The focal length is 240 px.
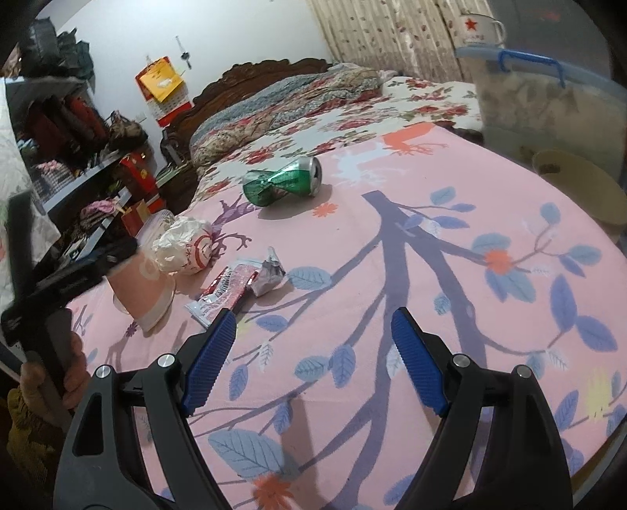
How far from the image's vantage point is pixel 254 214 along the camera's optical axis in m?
0.36

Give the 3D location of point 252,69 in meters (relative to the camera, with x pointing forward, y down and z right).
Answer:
(1.743, -1.712, -0.568)

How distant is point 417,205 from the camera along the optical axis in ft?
0.80

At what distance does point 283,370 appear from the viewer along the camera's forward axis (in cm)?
15.5

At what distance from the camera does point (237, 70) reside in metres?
1.70

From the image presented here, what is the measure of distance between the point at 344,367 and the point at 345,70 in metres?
2.12

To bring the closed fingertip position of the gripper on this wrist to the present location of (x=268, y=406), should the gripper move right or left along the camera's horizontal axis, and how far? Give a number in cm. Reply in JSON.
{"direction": "left", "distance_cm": 3.1}

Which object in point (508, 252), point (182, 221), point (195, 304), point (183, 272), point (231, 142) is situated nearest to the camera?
point (508, 252)

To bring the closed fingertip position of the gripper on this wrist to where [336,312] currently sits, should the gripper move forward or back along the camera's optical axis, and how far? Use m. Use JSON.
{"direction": "forward", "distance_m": 0.051}

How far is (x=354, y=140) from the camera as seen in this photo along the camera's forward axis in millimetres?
690

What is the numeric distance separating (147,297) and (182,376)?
0.691 feet

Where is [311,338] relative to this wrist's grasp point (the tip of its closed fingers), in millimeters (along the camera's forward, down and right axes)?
(39, 27, -3)

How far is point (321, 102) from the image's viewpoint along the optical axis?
1.30 metres

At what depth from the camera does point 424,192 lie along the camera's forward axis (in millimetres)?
259

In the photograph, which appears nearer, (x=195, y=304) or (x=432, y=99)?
(x=195, y=304)

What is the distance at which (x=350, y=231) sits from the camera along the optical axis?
246mm

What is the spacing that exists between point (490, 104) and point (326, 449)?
0.68 metres

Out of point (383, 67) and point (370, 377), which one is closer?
point (370, 377)

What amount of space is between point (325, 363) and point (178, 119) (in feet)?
8.10

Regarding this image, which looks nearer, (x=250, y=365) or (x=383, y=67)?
(x=250, y=365)

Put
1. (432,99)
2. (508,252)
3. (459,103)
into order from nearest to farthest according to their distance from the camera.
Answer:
(508,252)
(459,103)
(432,99)

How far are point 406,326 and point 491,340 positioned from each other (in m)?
0.08

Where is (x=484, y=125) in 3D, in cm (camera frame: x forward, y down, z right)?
(44.5, -32.8, 44.4)

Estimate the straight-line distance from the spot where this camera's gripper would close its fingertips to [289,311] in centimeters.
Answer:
6.9

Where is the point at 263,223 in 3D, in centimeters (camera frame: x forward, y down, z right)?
(32.4, -3.9, -6.8)

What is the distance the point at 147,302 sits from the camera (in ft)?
0.72

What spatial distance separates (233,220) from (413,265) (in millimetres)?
281
